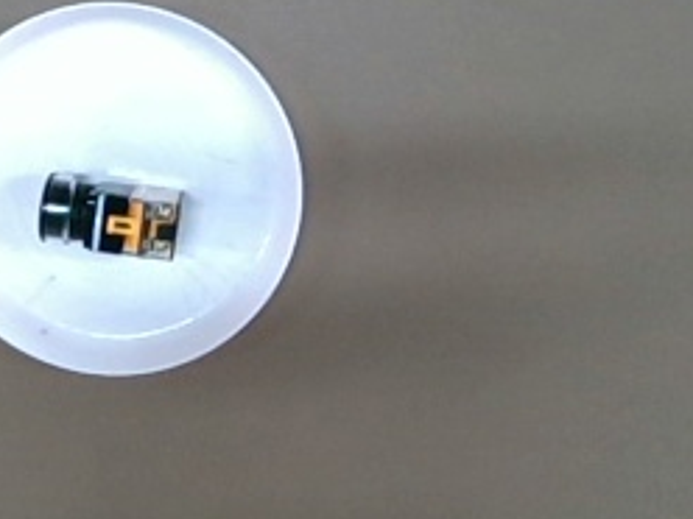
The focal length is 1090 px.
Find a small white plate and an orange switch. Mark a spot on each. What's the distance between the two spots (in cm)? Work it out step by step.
Small white plate: at (6, 311), depth: about 54.9 cm
Orange switch: at (115, 216), depth: about 51.0 cm
Difference in the image plane: about 7.7 cm
Depth difference = 54.9 - 51.0 = 3.9 cm
Straight-line distance = sqrt(difference in the image plane^2 + depth difference^2) = sqrt(7.7^2 + 3.9^2) = 8.6 cm
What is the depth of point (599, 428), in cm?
56.3
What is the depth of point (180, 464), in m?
0.573
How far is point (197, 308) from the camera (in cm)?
54.9
